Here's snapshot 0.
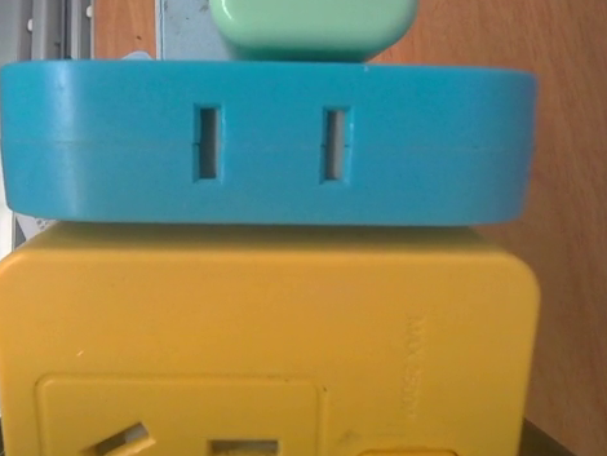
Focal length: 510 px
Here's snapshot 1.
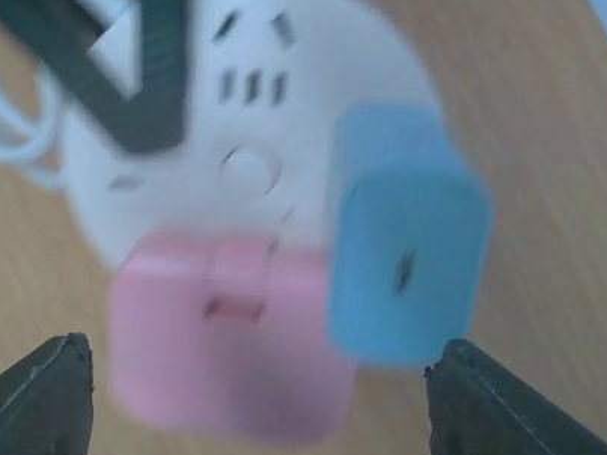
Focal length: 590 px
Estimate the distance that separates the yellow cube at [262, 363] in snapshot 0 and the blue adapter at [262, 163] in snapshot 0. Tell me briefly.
Roughly 21 millimetres in a straight line.
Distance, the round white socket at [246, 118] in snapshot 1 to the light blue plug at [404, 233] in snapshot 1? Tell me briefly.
I'd say 56 millimetres.
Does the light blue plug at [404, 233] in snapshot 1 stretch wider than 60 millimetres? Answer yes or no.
no
